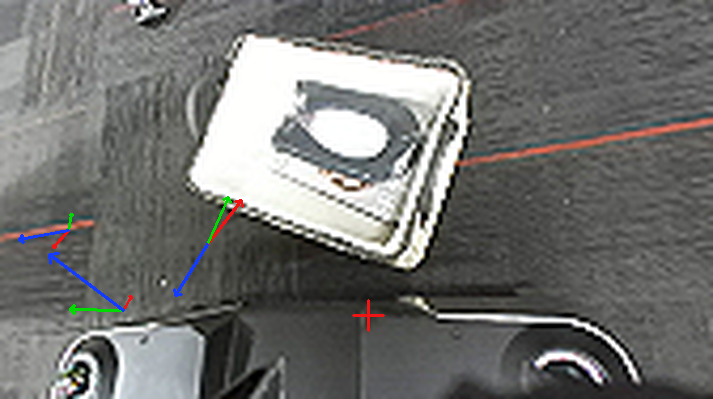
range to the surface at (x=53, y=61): 1066 millimeters
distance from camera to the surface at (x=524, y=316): 344 millimeters
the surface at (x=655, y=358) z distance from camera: 500 millimeters
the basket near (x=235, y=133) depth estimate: 652 millimeters
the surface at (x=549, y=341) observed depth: 322 millimeters
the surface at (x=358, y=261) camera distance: 659 millimeters
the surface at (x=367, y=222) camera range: 644 millimeters
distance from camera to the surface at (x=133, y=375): 442 millimeters
